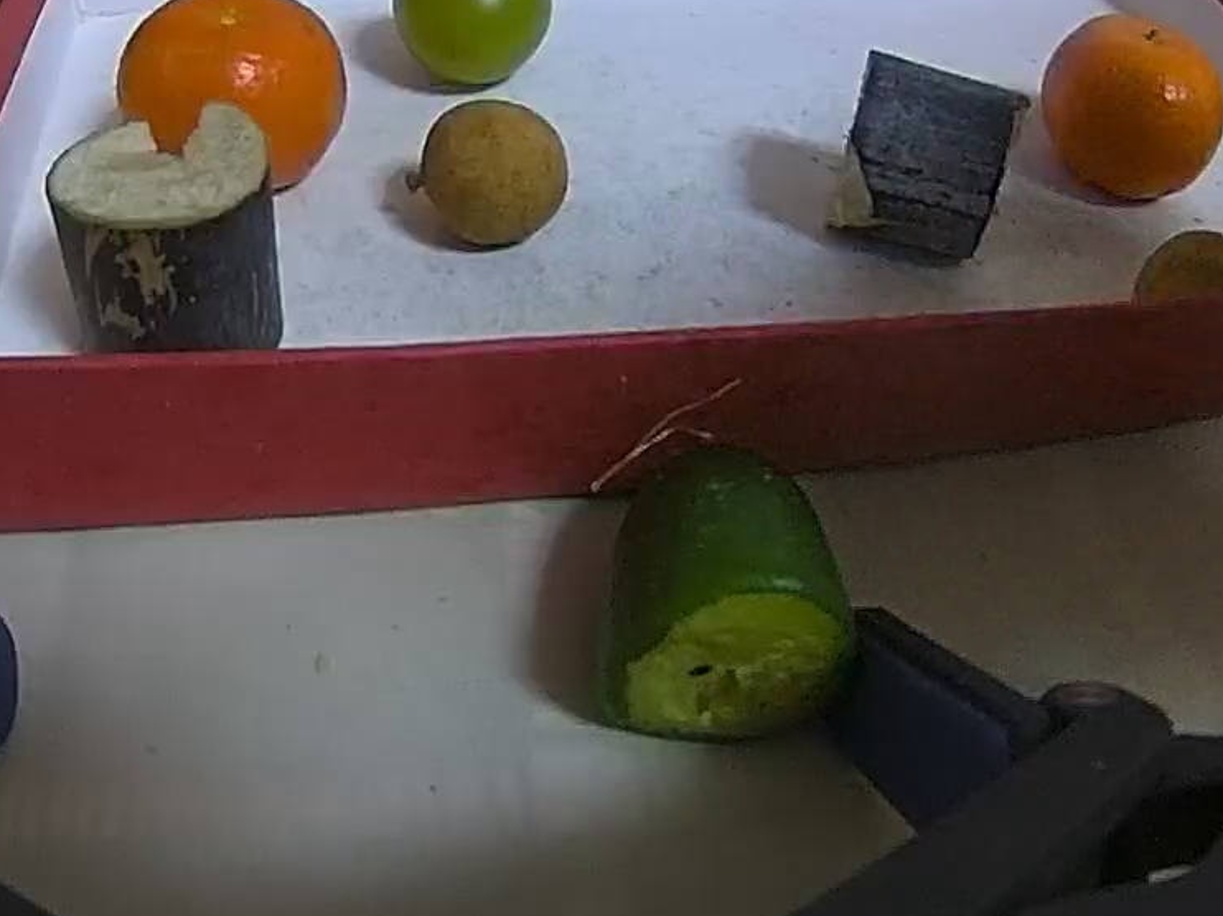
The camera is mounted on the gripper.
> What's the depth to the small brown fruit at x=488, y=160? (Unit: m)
0.207 m.
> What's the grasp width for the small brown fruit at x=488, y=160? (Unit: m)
0.025 m.
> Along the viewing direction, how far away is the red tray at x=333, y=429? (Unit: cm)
15.7 cm.
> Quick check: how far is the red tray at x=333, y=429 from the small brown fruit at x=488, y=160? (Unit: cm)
6.9 cm.
